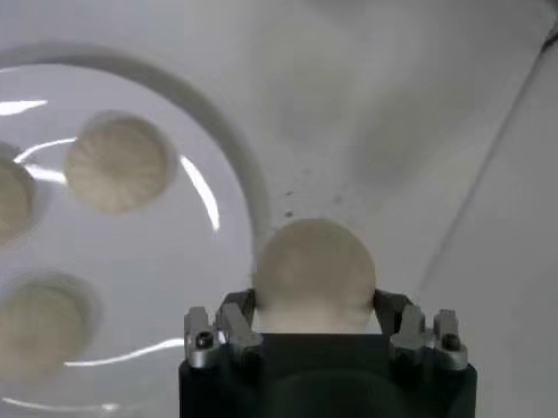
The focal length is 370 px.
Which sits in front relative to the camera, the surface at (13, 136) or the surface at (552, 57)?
the surface at (13, 136)
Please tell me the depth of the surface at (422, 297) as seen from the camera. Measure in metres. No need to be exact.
approx. 0.46 m
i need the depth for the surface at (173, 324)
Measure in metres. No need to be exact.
approx. 0.42 m
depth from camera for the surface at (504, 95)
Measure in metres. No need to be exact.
approx. 0.46 m
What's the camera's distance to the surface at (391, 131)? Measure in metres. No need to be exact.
approx. 0.44 m
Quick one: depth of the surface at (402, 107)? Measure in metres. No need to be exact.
approx. 0.44 m
